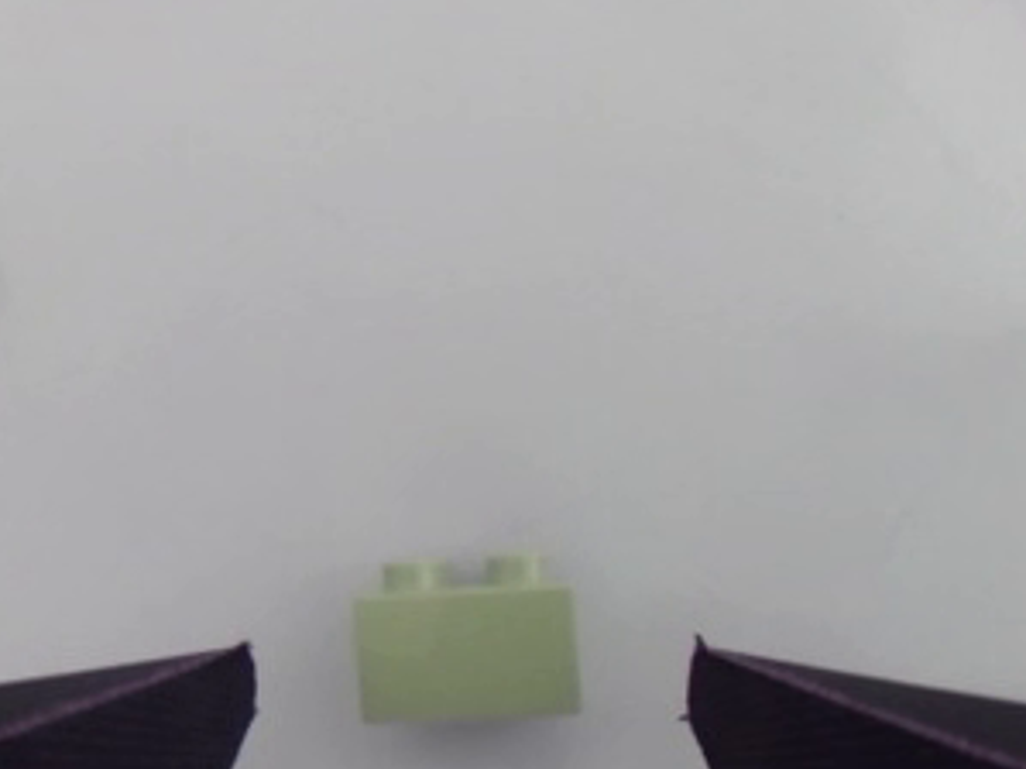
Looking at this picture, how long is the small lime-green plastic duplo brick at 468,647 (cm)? ~3 cm
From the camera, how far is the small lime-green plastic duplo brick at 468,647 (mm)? ~105 mm
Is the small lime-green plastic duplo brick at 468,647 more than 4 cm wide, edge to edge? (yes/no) no
